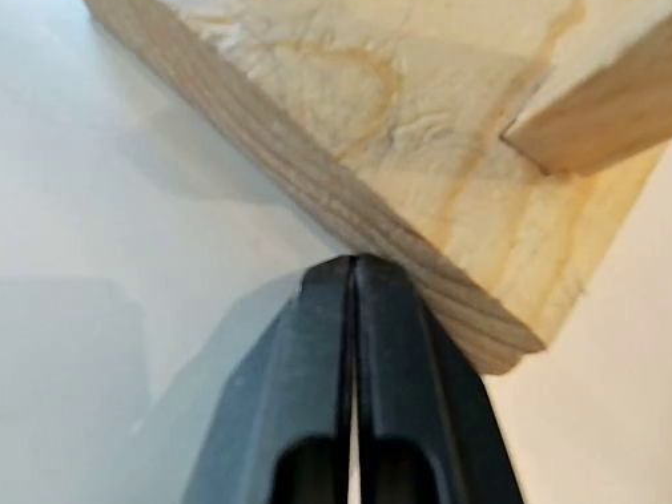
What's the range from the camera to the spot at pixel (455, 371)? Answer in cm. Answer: 6.3 cm.
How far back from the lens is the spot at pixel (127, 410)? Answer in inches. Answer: 3.2 in.
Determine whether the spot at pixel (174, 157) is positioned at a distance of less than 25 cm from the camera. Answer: Yes.
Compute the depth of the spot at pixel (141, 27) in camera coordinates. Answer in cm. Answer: 9.8 cm.
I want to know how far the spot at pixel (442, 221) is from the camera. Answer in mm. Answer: 78 mm.
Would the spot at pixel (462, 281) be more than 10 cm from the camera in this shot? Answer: No.
